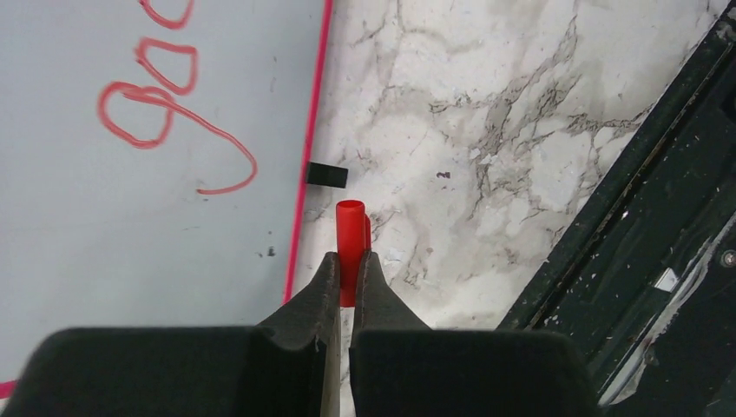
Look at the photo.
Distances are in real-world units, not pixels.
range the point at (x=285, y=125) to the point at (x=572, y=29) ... 20.8 centimetres
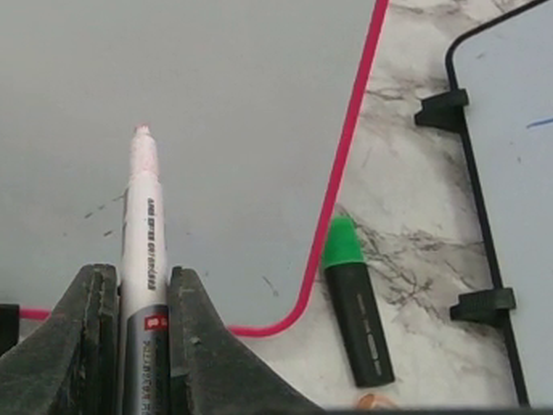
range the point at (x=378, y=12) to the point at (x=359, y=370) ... 20.3 centimetres
